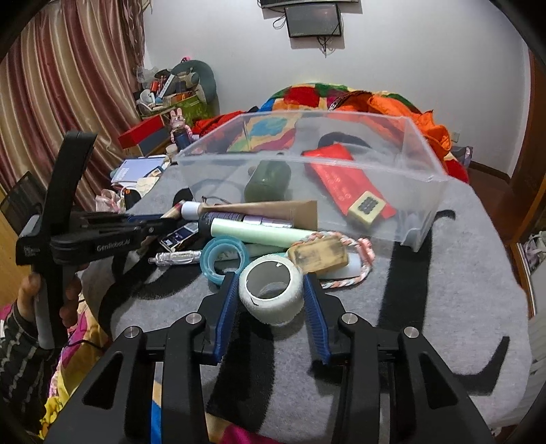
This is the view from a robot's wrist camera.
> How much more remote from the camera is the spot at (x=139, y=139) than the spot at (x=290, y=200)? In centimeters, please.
79.4 centimetres
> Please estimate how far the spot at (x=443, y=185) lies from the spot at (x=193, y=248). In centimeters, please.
22.5 centimetres
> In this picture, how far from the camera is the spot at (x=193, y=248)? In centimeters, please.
20.1 centimetres
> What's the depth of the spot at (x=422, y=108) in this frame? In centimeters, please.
117.6 centimetres
